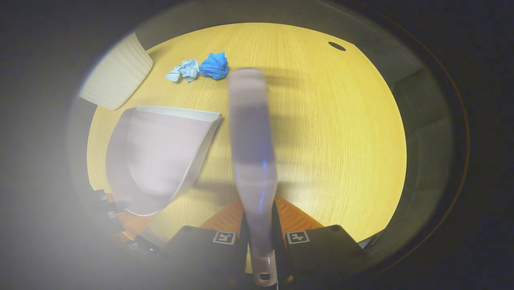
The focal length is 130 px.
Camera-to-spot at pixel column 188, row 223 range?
~13.5 cm
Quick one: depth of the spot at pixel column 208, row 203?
~14.0 cm
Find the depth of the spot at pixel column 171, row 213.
~13.7 cm
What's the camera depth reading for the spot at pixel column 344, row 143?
~14.5 cm
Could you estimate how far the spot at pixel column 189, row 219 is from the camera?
~13.6 cm
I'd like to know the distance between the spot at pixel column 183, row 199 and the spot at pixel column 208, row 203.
~3.6 cm
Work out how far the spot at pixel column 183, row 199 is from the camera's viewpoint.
~14.0 cm
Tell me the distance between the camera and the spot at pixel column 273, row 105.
~15.2 cm
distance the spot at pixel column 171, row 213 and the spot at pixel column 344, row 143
~27.4 cm
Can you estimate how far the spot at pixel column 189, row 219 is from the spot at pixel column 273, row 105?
~21.1 cm
